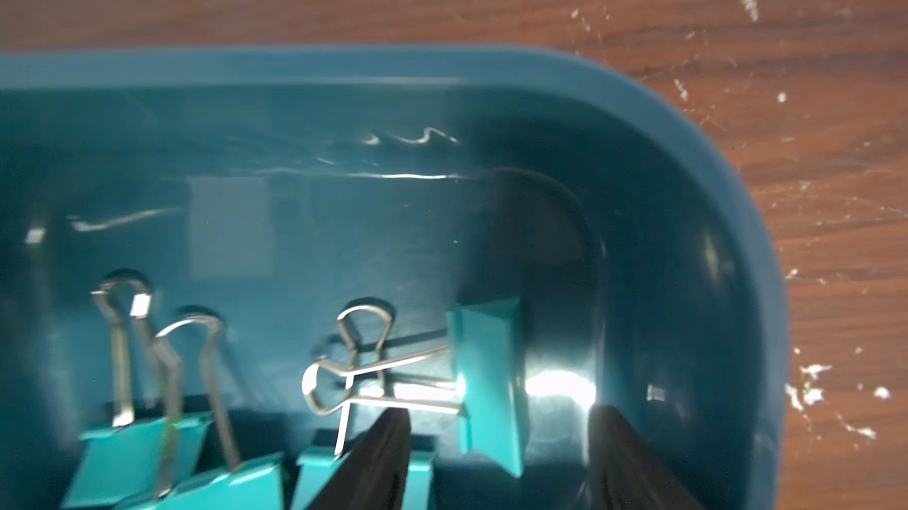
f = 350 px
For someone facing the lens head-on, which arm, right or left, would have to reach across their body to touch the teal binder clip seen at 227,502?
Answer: left
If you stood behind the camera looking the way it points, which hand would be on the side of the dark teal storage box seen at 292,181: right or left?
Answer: left
